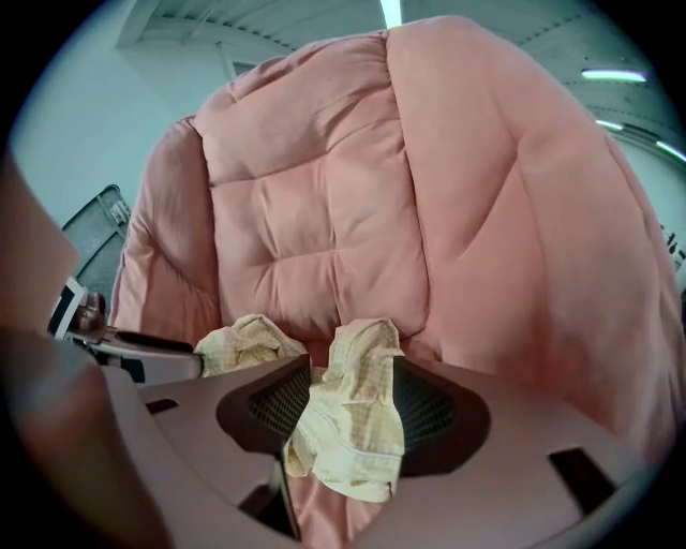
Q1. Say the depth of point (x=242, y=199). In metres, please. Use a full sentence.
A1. Measured from the camera, point (x=242, y=199) is 0.240 m away.

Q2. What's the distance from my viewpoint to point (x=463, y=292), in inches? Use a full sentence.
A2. Seen from the camera, point (x=463, y=292) lies at a depth of 5.5 in.

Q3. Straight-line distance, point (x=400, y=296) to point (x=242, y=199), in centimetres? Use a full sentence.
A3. The segment joining point (x=400, y=296) and point (x=242, y=199) has a length of 29.9 cm.

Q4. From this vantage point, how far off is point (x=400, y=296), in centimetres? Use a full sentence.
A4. In this image, the depth of point (x=400, y=296) is roughly 20.4 cm.

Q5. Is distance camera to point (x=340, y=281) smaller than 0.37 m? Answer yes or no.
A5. yes

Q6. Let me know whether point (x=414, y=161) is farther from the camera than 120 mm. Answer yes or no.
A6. yes

